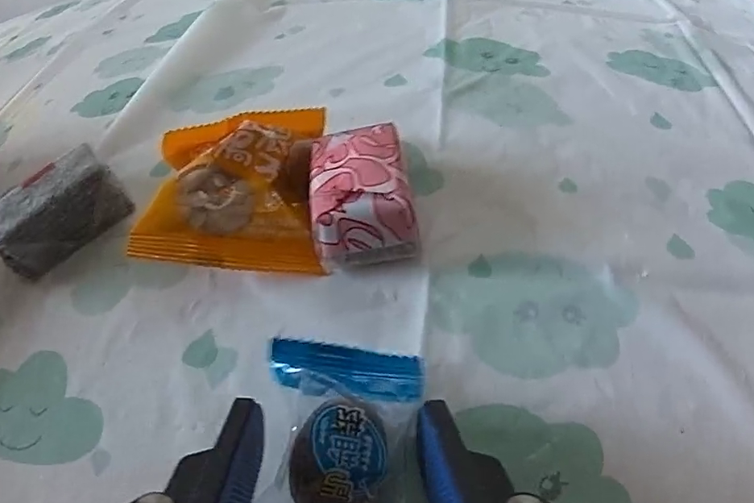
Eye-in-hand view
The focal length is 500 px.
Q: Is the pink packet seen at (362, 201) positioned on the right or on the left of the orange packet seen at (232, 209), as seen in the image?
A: right
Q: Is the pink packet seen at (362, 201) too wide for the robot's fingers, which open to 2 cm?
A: Yep.
